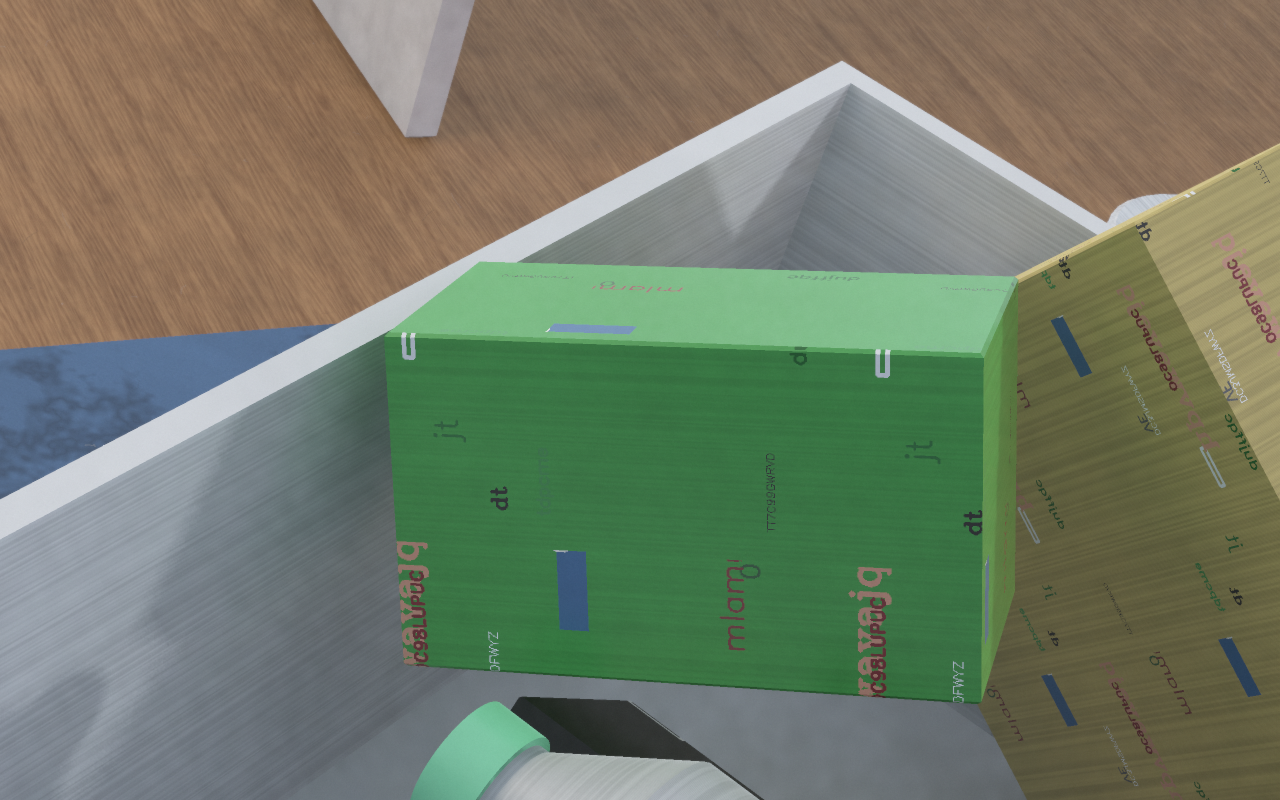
| camera depth of the point at 326,526 | 61.0 cm |
| the box at 709,476 distance to camera | 53.8 cm |
| deeper object, the point at 963,133 vs the point at 386,720 | the point at 963,133 |
